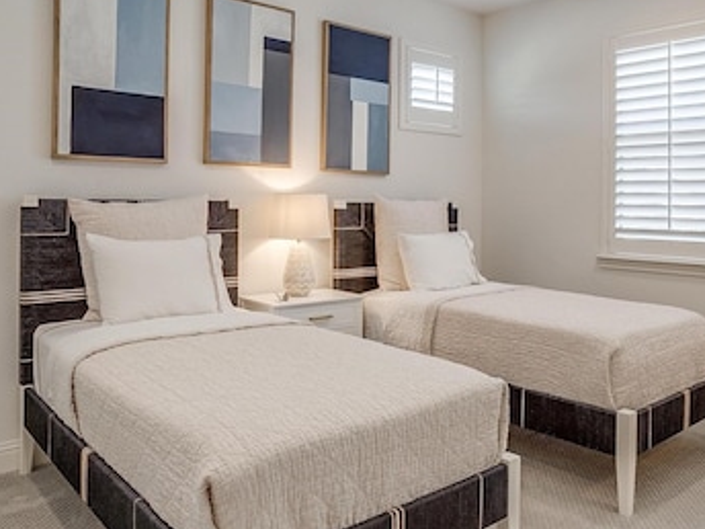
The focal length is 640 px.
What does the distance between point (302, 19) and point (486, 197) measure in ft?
6.60

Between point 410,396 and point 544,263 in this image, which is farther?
point 544,263

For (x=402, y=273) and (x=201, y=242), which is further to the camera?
(x=402, y=273)

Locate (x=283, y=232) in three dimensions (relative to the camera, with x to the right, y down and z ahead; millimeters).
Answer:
(-380, -190, 3762)

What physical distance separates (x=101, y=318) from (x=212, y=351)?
0.85 metres

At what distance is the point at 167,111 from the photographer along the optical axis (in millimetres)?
3484

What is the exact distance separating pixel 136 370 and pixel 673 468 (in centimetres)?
246

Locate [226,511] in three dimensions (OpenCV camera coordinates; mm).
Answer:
(-280, 560, 1562)

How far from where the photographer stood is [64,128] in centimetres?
319

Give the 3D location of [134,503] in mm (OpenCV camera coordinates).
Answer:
(-579, 639, 1870)

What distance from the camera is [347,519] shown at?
177cm

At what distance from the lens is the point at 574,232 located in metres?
4.36

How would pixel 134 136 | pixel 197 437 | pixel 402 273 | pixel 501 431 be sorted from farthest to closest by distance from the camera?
pixel 402 273 > pixel 134 136 > pixel 501 431 > pixel 197 437

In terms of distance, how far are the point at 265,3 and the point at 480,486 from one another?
118 inches

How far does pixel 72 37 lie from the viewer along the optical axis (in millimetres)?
3168

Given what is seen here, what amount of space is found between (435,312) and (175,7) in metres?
2.17

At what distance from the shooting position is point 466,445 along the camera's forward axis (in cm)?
204

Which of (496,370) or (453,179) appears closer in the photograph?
(496,370)

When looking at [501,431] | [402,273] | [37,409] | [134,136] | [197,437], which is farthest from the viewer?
[402,273]

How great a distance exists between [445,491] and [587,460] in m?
1.56

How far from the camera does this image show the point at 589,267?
429 cm

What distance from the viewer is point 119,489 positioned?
196 centimetres

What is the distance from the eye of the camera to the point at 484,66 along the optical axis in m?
4.96
